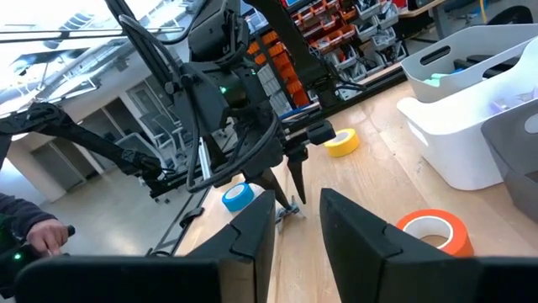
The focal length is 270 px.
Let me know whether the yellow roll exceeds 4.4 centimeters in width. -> Yes
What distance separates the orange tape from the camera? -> The depth of the orange tape is 26.1 centimeters.
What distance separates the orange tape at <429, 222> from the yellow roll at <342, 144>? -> Measured point to point, the orange tape at <429, 222> and the yellow roll at <342, 144> are 24.4 centimeters apart.
